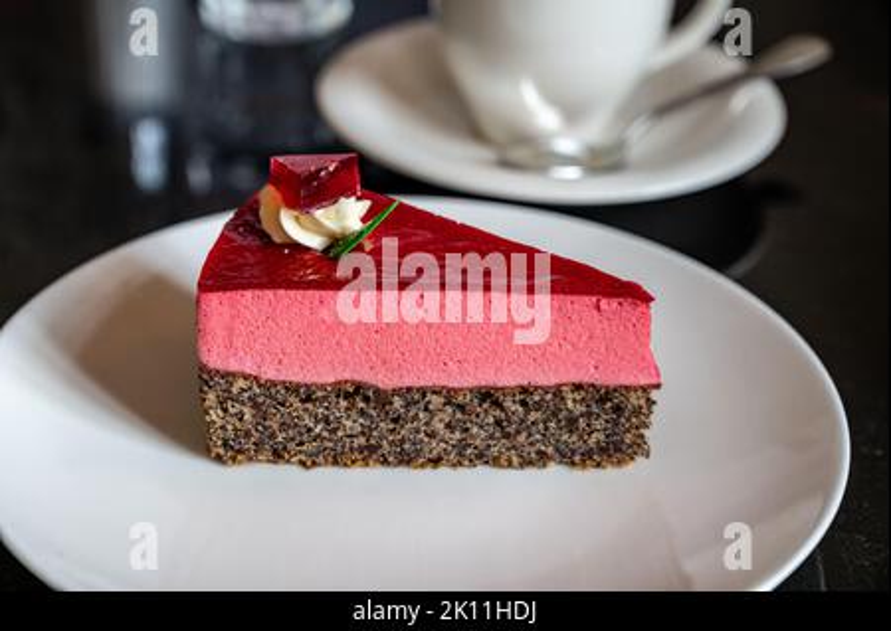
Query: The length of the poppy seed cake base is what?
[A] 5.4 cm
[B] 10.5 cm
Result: B
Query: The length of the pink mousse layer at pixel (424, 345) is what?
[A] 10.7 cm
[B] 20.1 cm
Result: A
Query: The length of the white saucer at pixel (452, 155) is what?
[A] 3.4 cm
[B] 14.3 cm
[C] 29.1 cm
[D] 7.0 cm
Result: B
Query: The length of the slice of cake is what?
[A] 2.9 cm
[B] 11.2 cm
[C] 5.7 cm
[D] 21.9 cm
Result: B
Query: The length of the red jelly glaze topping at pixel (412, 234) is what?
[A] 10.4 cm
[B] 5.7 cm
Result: A
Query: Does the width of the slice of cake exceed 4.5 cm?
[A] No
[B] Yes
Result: B
